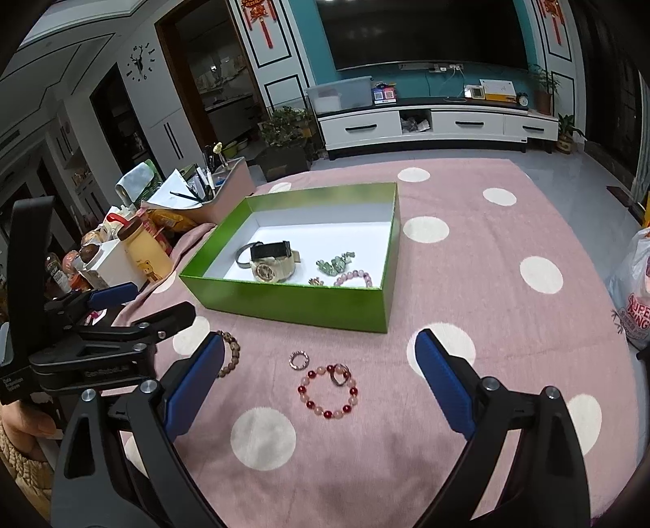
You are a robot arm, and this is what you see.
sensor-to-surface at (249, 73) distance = 5.6 feet
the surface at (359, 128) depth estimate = 5.4 feet
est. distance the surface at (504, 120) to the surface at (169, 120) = 10.6 feet
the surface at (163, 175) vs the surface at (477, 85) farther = the surface at (163, 175)
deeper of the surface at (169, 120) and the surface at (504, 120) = the surface at (169, 120)
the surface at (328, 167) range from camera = 5.9 feet
